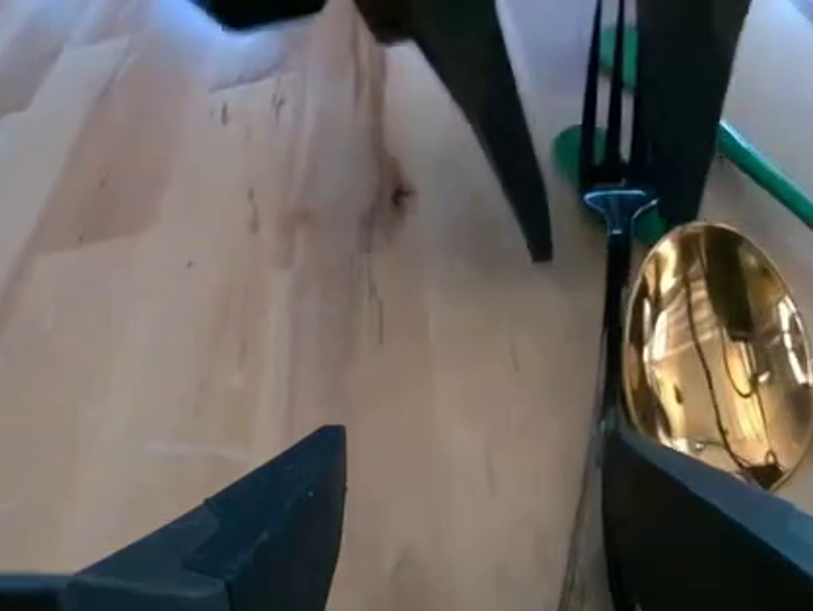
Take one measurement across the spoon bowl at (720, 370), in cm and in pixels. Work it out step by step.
Actual size ≈ 3.4 cm
Edges: (625, 350), (809, 359)
Size in pixels = sqrt((809 - 625)^2 + (359 - 350)^2) = 184 px
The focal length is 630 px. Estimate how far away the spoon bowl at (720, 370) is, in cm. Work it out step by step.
Depth = focal length * actual size / size in pixels = 630 * 3.4 / 184 = 11.6 cm
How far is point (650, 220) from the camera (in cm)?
15.8
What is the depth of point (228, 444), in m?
0.15
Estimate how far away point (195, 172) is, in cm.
22.3
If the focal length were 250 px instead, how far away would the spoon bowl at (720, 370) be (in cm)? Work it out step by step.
Depth = focal length * actual size / size in pixels = 250 * 3.4 / 184 = 4.6 cm
